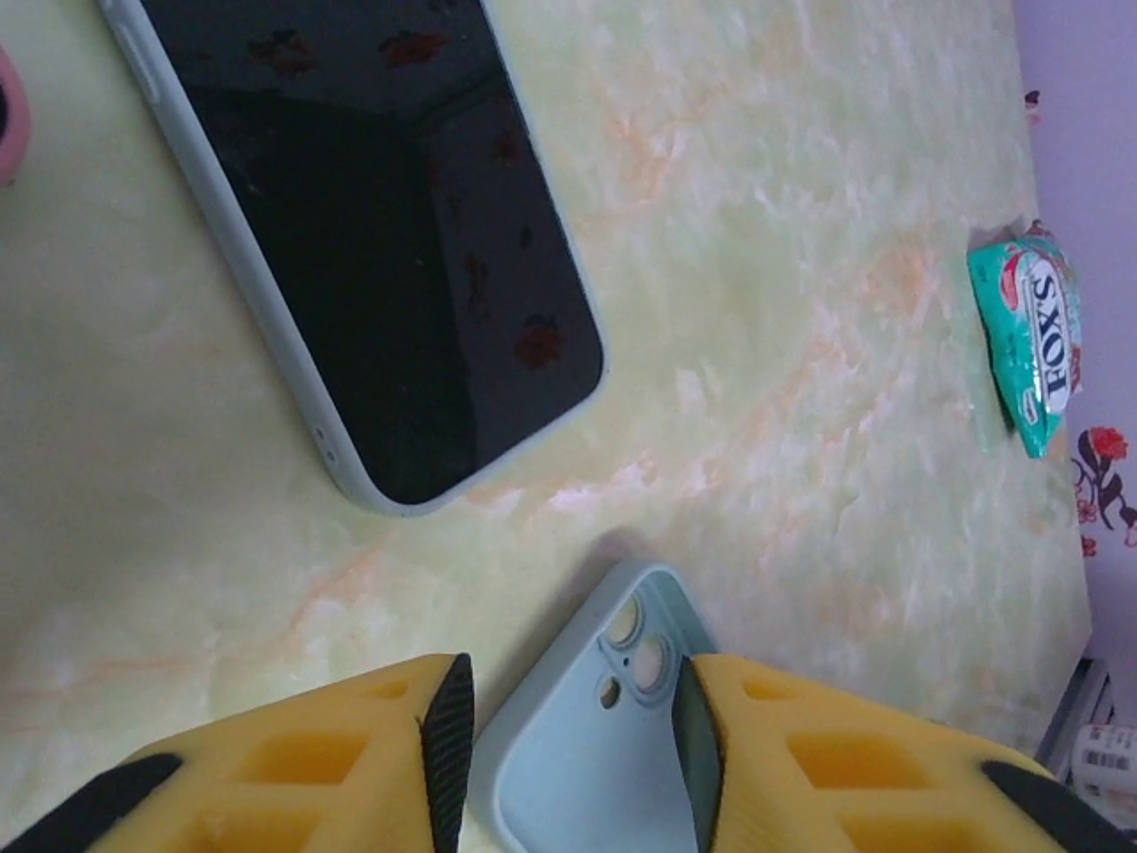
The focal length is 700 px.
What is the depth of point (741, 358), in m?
0.233
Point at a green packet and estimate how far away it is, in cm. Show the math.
Pixel: (1024, 285)
Opposite edges: (1013, 241), (1058, 427)
Size in the image = √((1058 - 1013)² + (427 - 241)²) = 191 px
Real size ≈ 12.3 cm
Distance = focal length × real size / size in the image = 700 × 12.3 / 191 = 45.1 cm
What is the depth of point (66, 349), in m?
0.103
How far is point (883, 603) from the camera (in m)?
0.297
